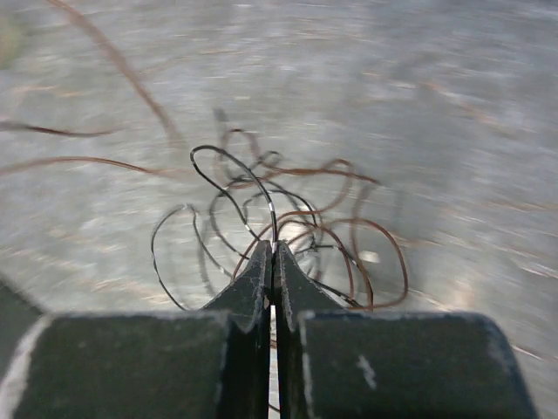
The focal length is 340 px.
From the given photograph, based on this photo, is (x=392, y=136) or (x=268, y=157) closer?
(x=392, y=136)

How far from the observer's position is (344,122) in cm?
20.8

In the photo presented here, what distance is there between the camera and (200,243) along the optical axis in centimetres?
23.8

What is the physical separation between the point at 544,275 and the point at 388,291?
7.4cm

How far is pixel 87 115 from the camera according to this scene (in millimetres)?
292

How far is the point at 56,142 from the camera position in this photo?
30.3cm

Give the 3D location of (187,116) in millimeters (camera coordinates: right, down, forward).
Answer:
(-67, -69, 252)

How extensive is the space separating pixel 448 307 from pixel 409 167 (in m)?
0.08

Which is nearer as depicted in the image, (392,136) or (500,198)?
(500,198)

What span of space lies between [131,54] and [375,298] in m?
0.27

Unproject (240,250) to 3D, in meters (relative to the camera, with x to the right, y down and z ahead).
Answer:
(-0.025, 0.027, 0.227)

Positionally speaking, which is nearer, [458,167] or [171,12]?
[458,167]

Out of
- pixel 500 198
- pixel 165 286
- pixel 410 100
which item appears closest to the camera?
pixel 500 198

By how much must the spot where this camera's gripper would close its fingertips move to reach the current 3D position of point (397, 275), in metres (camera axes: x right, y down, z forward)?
(0.069, 0.018, 0.040)

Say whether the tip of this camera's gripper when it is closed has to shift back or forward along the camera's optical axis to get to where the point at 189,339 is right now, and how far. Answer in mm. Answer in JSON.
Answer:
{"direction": "back", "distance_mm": 110}

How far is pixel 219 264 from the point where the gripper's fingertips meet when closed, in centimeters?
9.2

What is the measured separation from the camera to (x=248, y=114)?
0.766 ft

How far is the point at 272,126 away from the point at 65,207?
19.8 centimetres

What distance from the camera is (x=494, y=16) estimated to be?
183mm

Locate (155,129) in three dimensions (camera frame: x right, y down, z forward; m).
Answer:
(-0.094, -0.062, 0.262)

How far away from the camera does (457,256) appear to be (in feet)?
0.59

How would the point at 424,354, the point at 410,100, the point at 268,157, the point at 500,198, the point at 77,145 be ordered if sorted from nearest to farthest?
the point at 424,354, the point at 500,198, the point at 410,100, the point at 268,157, the point at 77,145

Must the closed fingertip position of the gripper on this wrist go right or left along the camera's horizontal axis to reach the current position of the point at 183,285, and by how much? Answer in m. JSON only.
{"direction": "left", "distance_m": 0.064}

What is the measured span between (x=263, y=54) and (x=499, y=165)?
6.34 inches

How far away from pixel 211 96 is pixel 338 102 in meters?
0.09

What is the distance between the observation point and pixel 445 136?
187 millimetres

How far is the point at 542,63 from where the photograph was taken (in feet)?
0.57
